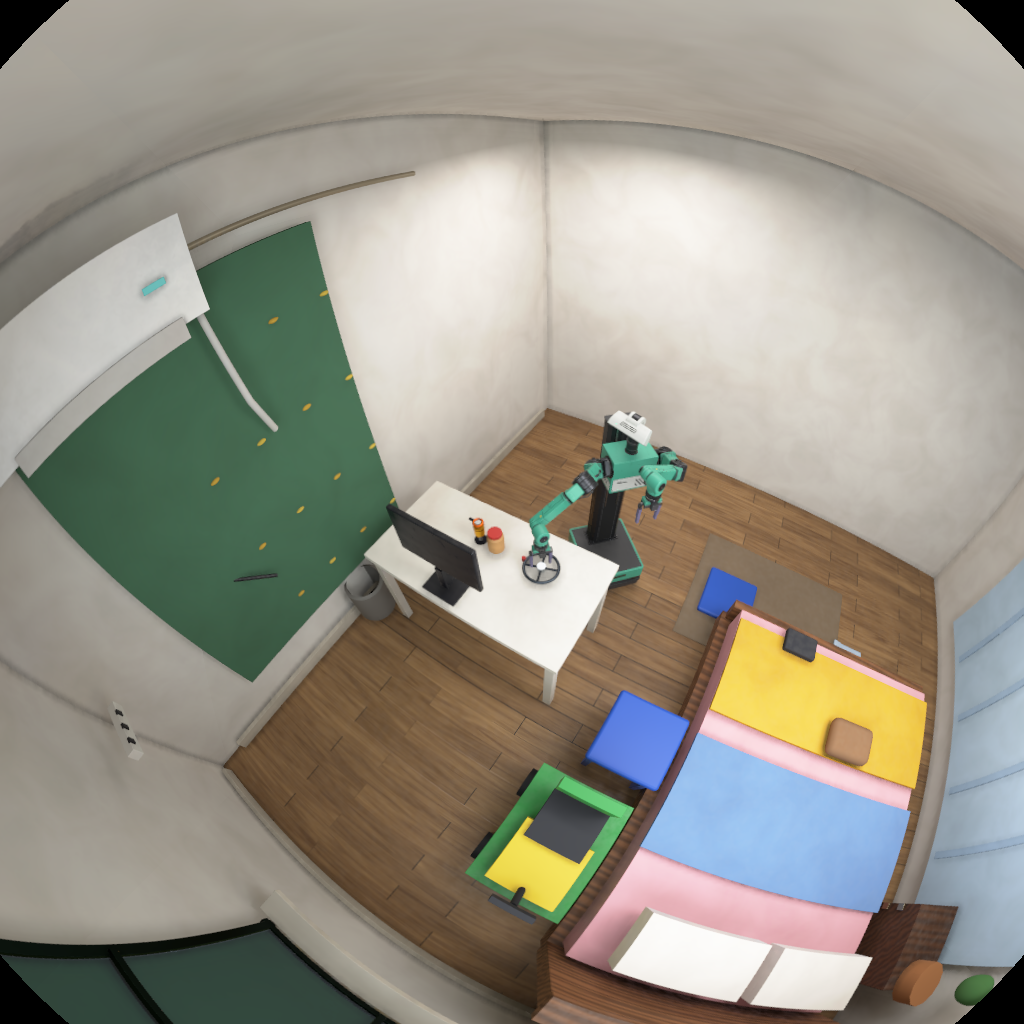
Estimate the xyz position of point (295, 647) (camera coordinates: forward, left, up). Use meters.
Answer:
(2.282, 1.397, -0.875)

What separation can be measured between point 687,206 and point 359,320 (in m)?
2.280

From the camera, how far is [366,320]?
1.843 m

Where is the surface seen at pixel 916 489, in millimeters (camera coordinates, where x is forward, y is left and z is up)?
(2198, -3361, 187)

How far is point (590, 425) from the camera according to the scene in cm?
393.9

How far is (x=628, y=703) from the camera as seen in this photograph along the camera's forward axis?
5.900 ft

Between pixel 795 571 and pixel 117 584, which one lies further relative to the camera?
pixel 795 571

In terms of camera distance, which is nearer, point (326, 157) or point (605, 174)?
point (326, 157)

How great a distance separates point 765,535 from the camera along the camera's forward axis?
2.949 meters

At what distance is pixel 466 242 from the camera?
215.1 centimetres

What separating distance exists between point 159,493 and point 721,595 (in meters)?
3.253

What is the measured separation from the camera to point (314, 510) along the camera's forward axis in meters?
1.956

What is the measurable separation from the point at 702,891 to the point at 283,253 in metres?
3.255

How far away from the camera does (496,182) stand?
2.066 meters

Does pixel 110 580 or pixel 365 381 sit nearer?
pixel 110 580

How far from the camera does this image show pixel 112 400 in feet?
2.860

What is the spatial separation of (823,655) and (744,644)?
55.6 centimetres

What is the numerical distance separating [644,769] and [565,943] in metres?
0.988

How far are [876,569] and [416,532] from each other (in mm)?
3803

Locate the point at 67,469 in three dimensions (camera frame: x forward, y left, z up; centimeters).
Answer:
(78.1, 150.4, 14.4)

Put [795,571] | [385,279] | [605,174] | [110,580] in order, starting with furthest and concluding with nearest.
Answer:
[795,571]
[605,174]
[385,279]
[110,580]

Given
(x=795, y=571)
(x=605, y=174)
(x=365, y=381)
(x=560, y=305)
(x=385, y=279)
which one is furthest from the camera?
(x=560, y=305)

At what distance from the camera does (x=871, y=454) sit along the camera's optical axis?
2.353m
